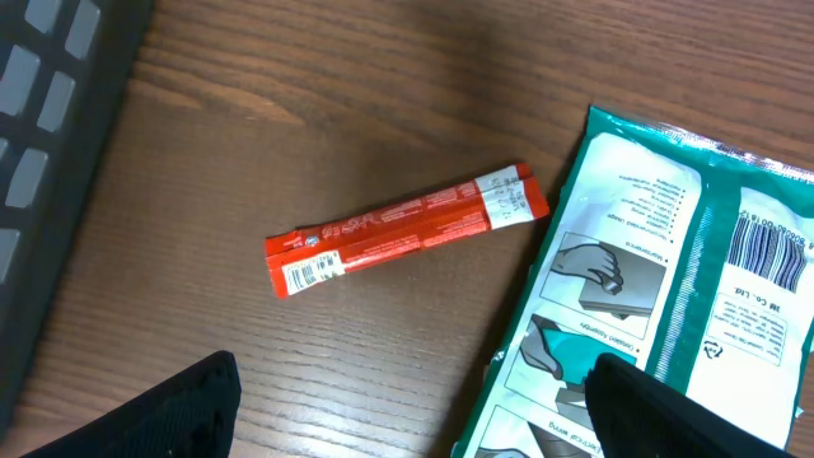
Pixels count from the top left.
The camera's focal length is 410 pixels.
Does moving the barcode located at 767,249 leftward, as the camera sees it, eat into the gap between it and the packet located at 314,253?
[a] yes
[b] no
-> a
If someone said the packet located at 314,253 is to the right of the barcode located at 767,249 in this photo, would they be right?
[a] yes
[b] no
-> b
